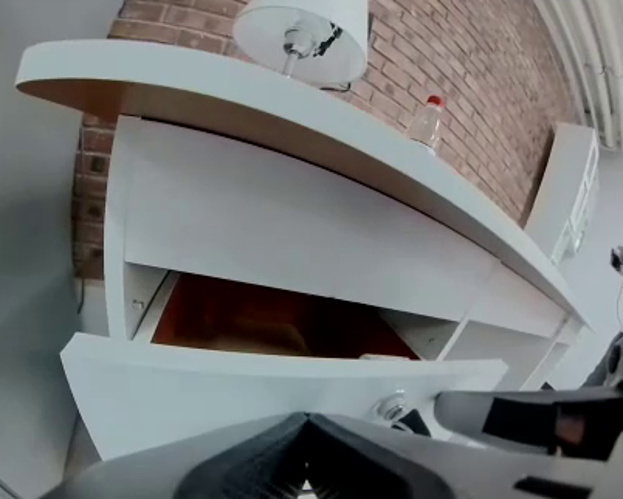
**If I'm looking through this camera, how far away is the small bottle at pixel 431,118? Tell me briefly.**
The range from the camera to the small bottle at pixel 431,118 is 38.3 cm.

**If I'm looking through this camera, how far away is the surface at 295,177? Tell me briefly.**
The range from the camera to the surface at 295,177 is 12.8 cm.

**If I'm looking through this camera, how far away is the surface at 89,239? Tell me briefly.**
The range from the camera to the surface at 89,239 is 50.1 cm.

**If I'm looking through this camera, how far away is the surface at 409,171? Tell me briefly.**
The range from the camera to the surface at 409,171 is 8.0 cm.

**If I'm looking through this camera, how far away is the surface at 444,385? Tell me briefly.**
The range from the camera to the surface at 444,385 is 12.6 cm.

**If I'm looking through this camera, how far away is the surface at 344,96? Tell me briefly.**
The range from the camera to the surface at 344,96 is 67.3 cm.

